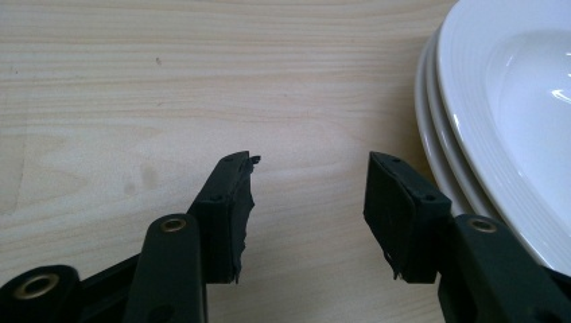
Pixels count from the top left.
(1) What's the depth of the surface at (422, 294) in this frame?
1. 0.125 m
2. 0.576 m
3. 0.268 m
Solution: 1
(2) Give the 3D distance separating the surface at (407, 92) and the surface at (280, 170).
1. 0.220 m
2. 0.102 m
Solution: 2
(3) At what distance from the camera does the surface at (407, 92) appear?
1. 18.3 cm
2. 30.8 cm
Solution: 1
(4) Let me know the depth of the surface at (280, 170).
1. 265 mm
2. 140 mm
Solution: 2
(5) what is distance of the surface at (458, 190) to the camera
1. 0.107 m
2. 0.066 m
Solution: 1
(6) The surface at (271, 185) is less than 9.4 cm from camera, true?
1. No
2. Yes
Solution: 1
